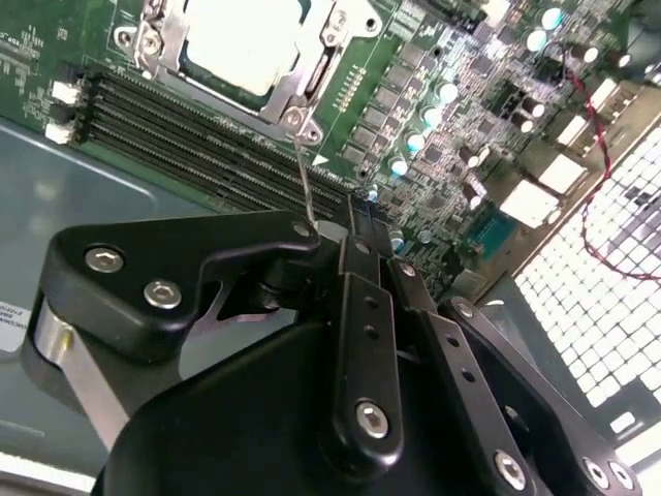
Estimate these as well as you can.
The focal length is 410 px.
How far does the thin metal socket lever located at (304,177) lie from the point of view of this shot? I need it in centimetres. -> 20.9 centimetres
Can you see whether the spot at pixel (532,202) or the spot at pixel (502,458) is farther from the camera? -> the spot at pixel (532,202)
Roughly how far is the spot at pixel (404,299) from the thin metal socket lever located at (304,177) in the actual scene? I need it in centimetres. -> 11.8 centimetres
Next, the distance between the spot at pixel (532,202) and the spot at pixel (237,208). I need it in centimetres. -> 14.8 centimetres
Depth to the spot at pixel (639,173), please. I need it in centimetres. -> 16.0 centimetres
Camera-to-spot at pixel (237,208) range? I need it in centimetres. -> 22.3 centimetres
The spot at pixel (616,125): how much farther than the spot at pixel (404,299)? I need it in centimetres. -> 7.2 centimetres
